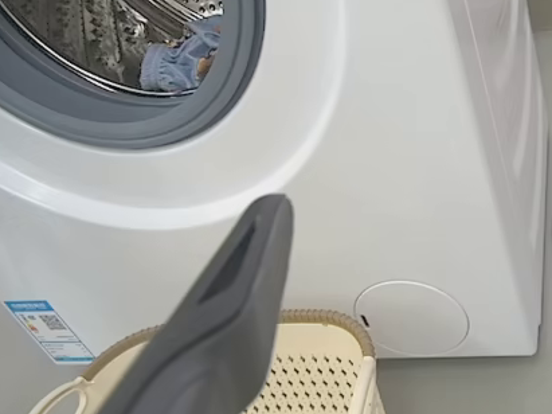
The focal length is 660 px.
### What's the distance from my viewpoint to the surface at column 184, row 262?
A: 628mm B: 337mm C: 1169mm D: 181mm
A

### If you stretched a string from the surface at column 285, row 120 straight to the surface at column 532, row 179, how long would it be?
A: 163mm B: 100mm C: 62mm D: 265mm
D

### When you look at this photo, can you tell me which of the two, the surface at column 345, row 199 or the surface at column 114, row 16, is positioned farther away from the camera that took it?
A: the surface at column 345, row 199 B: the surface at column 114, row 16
B

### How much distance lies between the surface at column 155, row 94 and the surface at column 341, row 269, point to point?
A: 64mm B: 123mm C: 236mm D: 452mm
C

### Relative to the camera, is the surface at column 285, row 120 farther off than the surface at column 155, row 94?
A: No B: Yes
A

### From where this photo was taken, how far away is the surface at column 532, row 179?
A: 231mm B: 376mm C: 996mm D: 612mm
D

